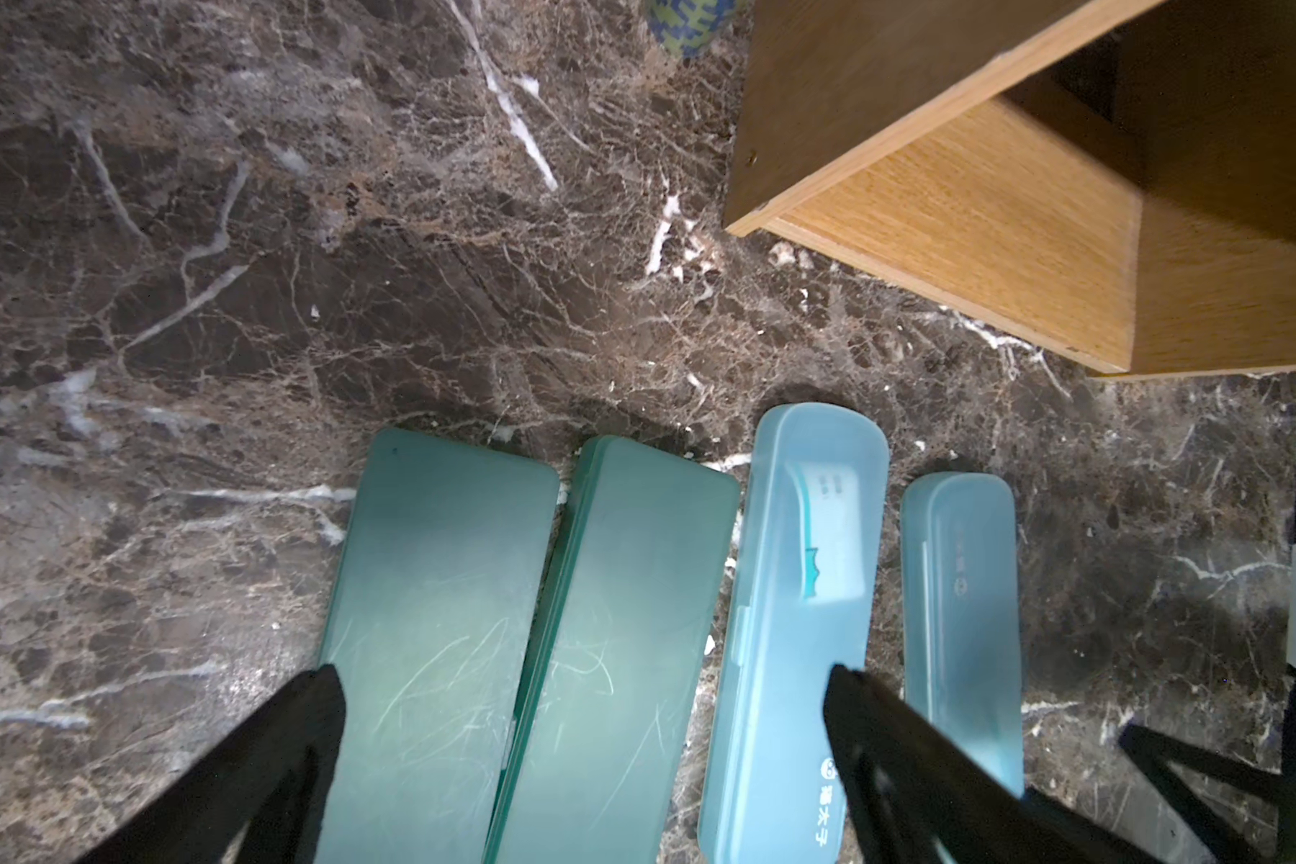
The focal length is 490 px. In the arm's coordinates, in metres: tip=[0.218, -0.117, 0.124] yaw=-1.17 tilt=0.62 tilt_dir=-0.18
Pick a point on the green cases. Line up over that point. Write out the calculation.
Green cases: at (437, 620)
Spot straight below the gripper: (507, 578)
Error right in the picture ≈ -0.024 m
Error up in the picture ≈ -0.011 m
Picture right, in the arm's axes = (cos(yaw), sin(yaw)) = (cos(-1.17), sin(-1.17)) = (0.390, -0.921)
Picture up, in the arm's axes = (-sin(yaw), cos(yaw)) = (0.921, 0.390)
Move = error right × picture right + error up × picture up = -0.024 × (0.390, -0.921) + (-0.011) × (0.921, 0.390) = (-0.019, 0.018) m
Goal = tip + move = (0.218, -0.117) + (-0.019, 0.018) = (0.199, -0.099) m
Length of the move = √((-0.019)² + 0.018²) = 0.026 m
Lined up before moving (within 0.02 m)? 0.026 ≥ 0.02, so no
